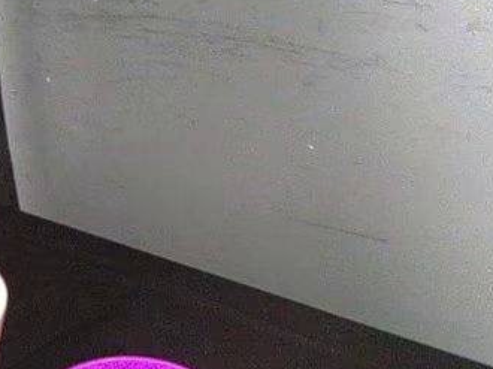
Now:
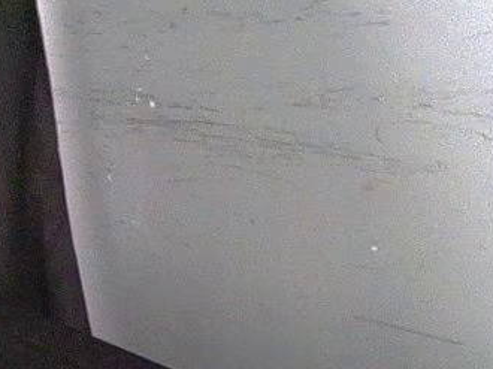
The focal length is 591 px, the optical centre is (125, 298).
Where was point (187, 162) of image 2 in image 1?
[129, 60]
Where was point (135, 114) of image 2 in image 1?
[76, 9]
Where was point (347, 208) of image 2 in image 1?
[287, 105]
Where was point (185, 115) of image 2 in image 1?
[129, 9]
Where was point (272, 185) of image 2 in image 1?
[214, 83]
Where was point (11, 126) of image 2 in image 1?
out of view
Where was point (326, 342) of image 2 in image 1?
[260, 246]
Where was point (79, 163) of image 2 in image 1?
[16, 65]
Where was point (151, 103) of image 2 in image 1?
out of view
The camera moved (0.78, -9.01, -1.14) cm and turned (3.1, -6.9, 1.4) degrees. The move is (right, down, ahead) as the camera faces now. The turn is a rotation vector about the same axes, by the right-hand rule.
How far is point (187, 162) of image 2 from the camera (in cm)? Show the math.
Match in image 1: (129, 60)
Lens distortion: small
Without the rotation = (129, 60) rotated by (-3.1, 6.9, -1.4) degrees = (194, 94)
Parallax in y = 94 - 162 = -68 px
Pixels from centre = 94 - 298 = -204 px
Depth = (focal length * move down - pixels from centre * move ahead) / parallax = (591 * (-9.01) - (-204) * (-1.14)) / (-68) = (-5324.91 - 232.56) / (-68) = -5557.47 / (-68) = 81.7 cm
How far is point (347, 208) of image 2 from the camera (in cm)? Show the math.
Match in image 1: (287, 105)
Lens distortion: small
Without the rotation = (287, 105) rotated by (-3.1, 6.9, -1.4) degrees = (359, 128)
Parallax in y = 128 - 208 = -80 px
Pixels from centre = 128 - 298 = -170 px
Depth = (focal length * move down - pixels from centre * move ahead) / parallax = (591 * (-9.01) - (-170) * (-1.14)) / (-80) = (-5324.91 - 193.8) / (-80) = -5518.71 / (-80) = 69.0 cm
